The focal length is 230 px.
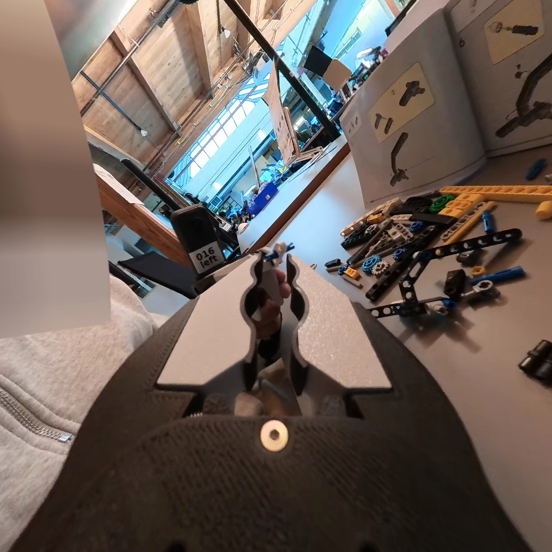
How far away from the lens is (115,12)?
1.80m

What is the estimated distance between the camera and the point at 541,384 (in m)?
0.10

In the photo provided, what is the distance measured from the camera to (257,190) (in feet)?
7.25

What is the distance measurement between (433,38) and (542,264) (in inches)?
7.65

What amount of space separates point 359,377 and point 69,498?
0.224ft

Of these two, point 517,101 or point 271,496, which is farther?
point 517,101

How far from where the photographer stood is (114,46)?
2903 mm

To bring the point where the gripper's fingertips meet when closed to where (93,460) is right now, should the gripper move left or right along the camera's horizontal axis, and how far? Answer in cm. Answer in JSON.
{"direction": "left", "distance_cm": 3.9}

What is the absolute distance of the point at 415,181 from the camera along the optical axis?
256mm

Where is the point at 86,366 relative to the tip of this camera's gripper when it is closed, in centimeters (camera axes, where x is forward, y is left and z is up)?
(5.6, 17.1, -9.6)

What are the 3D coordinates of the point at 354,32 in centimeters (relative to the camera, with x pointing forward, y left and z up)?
(492.6, -166.0, 518.2)

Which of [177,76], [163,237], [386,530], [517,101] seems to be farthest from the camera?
[177,76]

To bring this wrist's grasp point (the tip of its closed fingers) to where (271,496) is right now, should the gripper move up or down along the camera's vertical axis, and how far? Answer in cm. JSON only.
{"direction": "down", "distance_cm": 5.4}

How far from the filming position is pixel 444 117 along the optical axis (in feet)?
0.67

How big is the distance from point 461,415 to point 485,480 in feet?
0.26

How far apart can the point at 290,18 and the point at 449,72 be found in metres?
7.04

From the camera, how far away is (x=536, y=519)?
2.99 inches

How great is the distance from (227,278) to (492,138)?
26.3cm

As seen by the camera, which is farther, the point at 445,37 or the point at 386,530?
the point at 445,37

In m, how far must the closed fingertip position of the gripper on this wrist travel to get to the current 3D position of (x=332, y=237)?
0.26

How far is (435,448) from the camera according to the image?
0.169ft

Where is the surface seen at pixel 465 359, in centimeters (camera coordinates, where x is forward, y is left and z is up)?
(12.2, -10.0, -4.4)

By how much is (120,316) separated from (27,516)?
17.8 centimetres

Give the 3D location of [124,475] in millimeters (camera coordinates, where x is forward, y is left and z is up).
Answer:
(44, 29, -38)

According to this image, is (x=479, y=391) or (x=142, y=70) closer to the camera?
(x=479, y=391)

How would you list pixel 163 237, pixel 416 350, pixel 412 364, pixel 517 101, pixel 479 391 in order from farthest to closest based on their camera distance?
1. pixel 163 237
2. pixel 517 101
3. pixel 416 350
4. pixel 479 391
5. pixel 412 364

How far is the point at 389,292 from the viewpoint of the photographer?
0.20m
